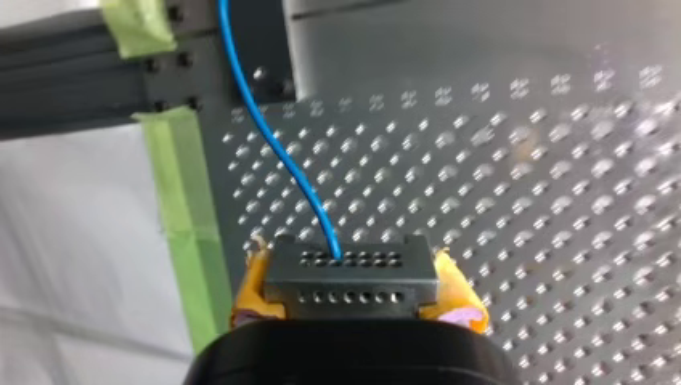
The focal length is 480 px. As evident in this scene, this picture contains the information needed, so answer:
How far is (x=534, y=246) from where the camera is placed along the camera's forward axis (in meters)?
0.277

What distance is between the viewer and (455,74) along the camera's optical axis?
267mm

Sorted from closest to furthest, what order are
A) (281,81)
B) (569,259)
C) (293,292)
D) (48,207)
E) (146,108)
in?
(293,292) < (569,259) < (281,81) < (146,108) < (48,207)

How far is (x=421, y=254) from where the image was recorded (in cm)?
12.0

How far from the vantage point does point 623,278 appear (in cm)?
26.4

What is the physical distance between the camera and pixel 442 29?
26.3 centimetres

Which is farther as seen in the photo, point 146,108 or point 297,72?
point 146,108

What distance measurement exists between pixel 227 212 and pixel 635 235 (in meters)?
0.258

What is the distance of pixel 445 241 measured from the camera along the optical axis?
0.972ft

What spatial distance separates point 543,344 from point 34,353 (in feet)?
1.698

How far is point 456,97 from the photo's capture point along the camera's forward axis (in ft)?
0.886

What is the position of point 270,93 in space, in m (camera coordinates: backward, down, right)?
(-0.308, -0.071, -0.046)

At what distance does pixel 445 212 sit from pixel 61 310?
0.399 m

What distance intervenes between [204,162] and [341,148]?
10.8 cm

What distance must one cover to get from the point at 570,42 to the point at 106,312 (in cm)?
42.6

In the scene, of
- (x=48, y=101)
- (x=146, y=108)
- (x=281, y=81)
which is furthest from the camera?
(x=48, y=101)

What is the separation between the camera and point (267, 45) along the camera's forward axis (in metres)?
0.301

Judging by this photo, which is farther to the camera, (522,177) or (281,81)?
(281,81)

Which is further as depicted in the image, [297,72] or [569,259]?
[297,72]

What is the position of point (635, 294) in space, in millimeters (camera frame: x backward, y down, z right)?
(-264, 48, 159)

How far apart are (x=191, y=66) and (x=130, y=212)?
137 mm

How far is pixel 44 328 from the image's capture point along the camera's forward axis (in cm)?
50.2

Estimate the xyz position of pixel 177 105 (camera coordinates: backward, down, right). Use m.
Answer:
(-0.344, -0.072, -0.117)
